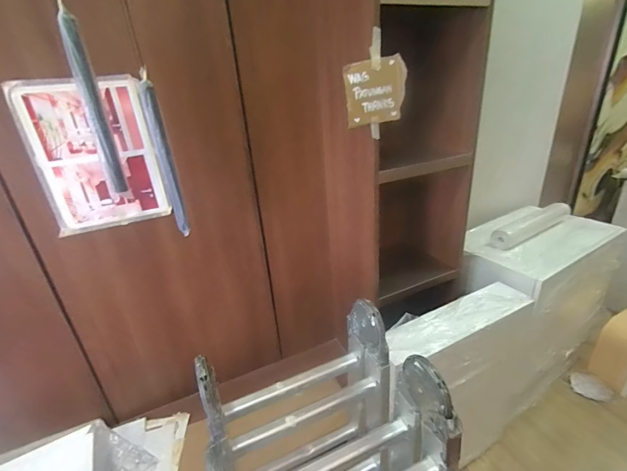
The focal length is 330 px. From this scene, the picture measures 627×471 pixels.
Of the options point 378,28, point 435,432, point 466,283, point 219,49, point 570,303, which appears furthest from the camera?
point 570,303

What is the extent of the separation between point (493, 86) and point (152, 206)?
1894 millimetres

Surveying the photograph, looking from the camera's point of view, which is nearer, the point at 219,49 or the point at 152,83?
the point at 152,83

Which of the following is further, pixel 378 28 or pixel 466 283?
pixel 466 283

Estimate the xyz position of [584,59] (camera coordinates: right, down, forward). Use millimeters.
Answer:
(1509, -979, 1811)

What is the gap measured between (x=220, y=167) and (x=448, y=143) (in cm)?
83.4

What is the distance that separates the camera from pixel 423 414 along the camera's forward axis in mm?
537

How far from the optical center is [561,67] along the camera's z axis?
1.707 meters

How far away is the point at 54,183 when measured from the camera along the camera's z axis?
97.3cm

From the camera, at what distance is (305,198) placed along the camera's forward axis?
1401mm

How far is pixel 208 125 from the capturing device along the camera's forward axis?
1071 mm

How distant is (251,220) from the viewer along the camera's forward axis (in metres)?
1.300

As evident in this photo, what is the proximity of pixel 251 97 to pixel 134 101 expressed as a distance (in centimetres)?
40.7

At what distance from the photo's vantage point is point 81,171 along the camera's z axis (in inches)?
39.17

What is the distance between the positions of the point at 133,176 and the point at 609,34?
2.439 meters

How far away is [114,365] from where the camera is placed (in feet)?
4.188

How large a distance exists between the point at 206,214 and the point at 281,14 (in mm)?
738

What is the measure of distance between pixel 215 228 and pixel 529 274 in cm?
124.2

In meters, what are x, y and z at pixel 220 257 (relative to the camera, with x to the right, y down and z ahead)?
(-0.376, 0.089, 1.311)

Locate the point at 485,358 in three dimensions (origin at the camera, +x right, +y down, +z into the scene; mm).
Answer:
(648, 464, 1228)

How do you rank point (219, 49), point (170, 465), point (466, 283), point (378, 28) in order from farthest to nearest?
point (466, 283)
point (170, 465)
point (219, 49)
point (378, 28)

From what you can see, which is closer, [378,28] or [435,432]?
[435,432]

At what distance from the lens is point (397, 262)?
1.546 metres
